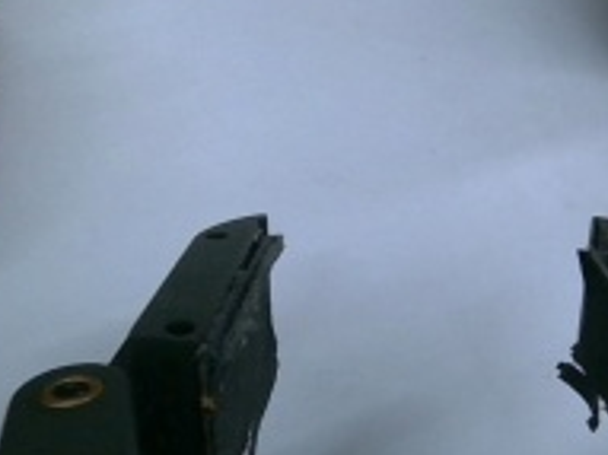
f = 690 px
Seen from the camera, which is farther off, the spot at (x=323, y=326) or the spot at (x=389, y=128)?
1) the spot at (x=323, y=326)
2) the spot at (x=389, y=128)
2

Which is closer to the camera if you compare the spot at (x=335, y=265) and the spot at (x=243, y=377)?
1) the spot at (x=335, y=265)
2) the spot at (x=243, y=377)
2

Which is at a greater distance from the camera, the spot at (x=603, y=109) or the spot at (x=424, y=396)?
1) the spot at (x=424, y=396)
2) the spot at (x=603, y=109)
2

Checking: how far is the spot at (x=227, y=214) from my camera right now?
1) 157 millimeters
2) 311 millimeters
1

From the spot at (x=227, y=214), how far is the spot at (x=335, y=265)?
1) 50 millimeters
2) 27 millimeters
2

